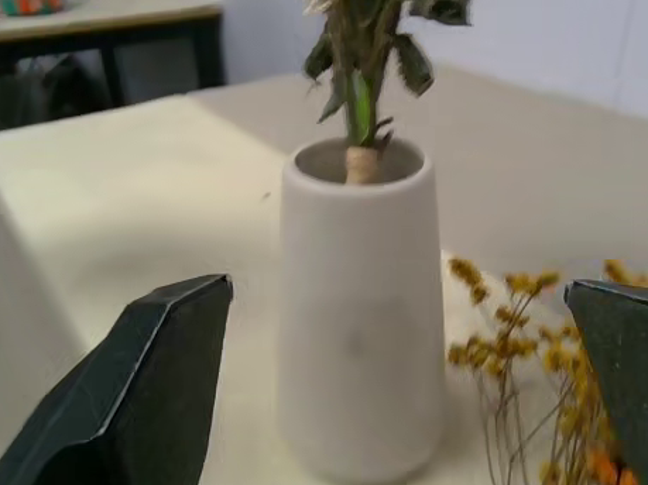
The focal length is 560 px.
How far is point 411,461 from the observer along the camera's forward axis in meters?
0.24

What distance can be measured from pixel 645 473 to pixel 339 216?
12.8cm

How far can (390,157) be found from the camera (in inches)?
8.63

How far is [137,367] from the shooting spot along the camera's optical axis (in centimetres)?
6.7

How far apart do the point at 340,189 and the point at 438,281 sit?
6.3cm

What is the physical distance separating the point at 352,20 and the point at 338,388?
0.457 feet

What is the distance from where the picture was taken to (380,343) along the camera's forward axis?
0.21 m

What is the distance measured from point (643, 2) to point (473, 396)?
0.55 metres

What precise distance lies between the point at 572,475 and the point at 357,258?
0.449ft

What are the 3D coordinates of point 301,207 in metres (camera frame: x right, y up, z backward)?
(-0.008, 0.012, -0.200)

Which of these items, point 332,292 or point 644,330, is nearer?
point 644,330

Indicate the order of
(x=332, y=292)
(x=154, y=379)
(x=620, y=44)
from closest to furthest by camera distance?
(x=154, y=379)
(x=332, y=292)
(x=620, y=44)

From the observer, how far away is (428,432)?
24.2 cm

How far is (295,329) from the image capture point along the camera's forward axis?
22.2 cm

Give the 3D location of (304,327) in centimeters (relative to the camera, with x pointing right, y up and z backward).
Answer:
(-0.7, -3.3, -21.8)

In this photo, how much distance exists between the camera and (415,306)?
0.21m

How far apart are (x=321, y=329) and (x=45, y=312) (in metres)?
0.11

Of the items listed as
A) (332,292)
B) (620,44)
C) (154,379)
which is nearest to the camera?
(154,379)

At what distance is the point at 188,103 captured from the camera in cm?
77.0

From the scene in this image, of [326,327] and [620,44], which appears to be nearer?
[326,327]

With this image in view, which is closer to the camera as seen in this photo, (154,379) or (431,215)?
(154,379)

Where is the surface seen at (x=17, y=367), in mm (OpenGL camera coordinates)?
(-113, -46, -212)

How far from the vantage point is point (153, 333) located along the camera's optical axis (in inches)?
2.84
